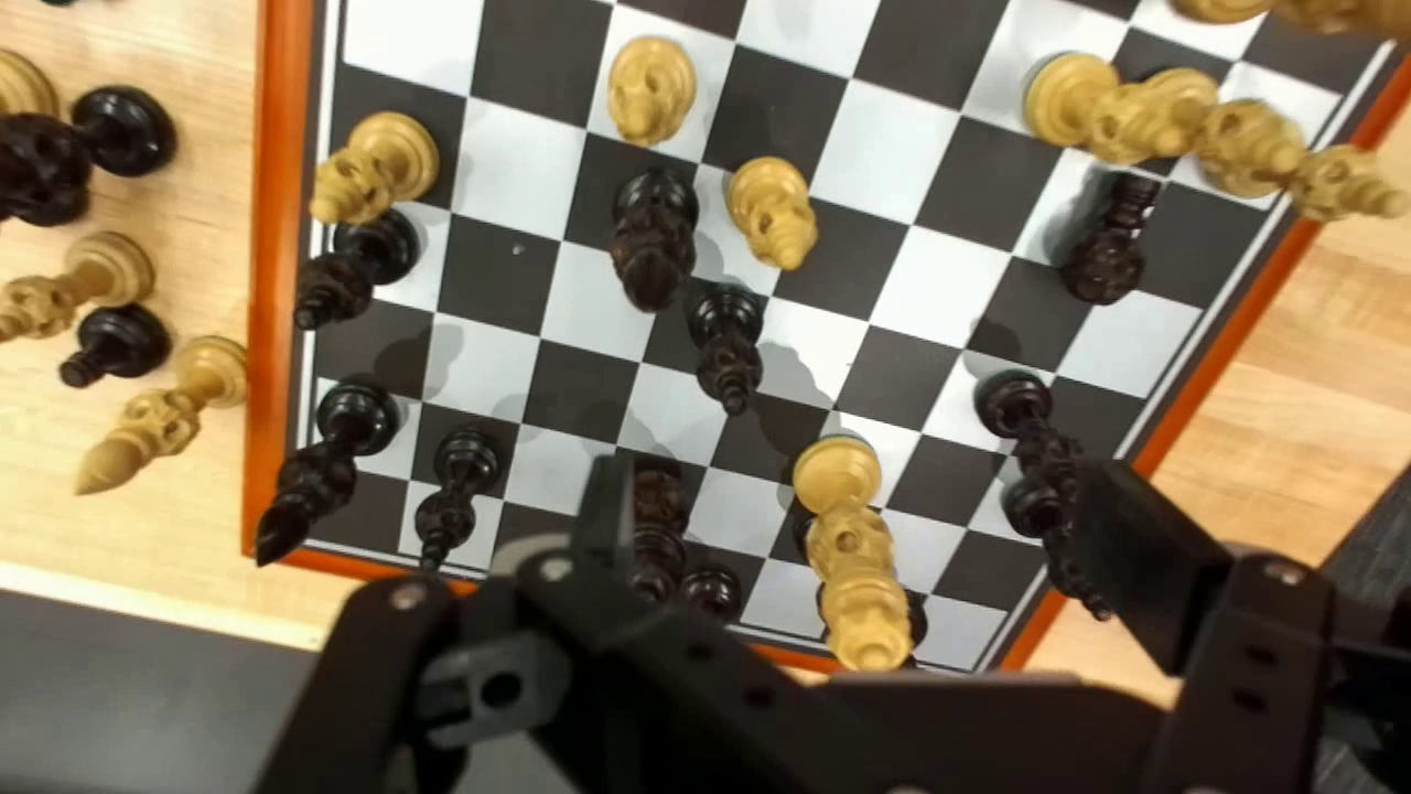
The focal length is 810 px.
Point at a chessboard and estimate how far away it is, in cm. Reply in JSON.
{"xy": [860, 86], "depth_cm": 26.4}
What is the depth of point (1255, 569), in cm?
11.6
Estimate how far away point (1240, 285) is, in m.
0.302
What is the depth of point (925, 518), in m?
0.352
